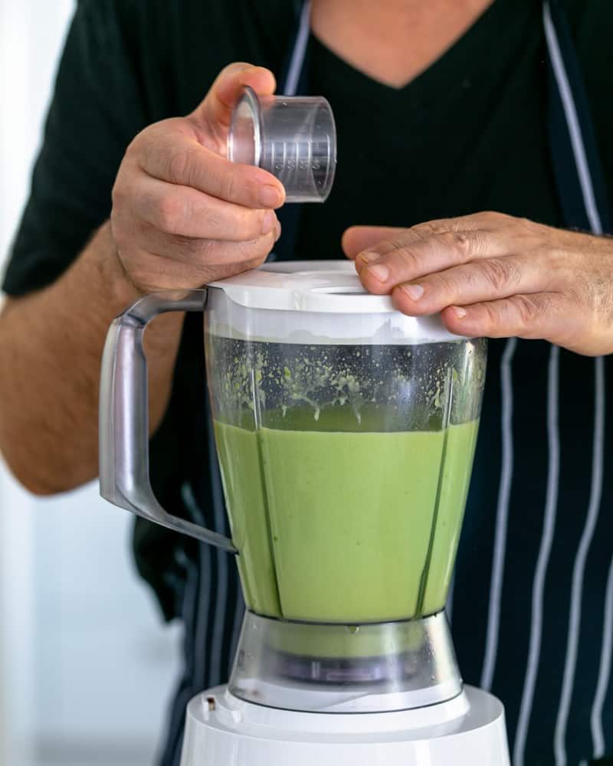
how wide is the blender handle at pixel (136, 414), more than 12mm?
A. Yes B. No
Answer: A. Yes
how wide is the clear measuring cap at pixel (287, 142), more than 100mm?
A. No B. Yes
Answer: A. No
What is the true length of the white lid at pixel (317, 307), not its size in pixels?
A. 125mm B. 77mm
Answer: A. 125mm
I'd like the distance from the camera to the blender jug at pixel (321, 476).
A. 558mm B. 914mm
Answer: B. 914mm
